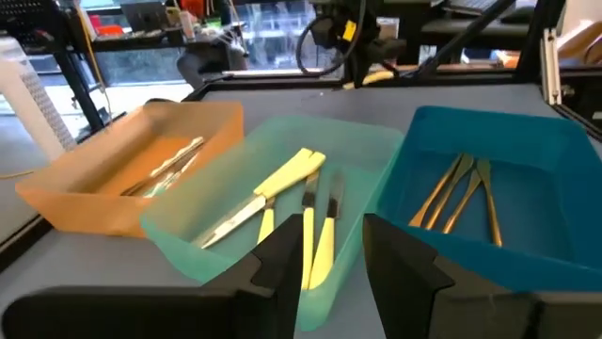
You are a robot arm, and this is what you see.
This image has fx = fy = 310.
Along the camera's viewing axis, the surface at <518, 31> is 0.859 meters out.
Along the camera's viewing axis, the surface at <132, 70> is 3.197 meters out.
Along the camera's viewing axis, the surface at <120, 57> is 3.133 meters out.
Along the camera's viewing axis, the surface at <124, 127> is 0.481 meters out.
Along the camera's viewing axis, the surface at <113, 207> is 0.313 meters out.
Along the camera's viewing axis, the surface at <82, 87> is 2.540 meters out.
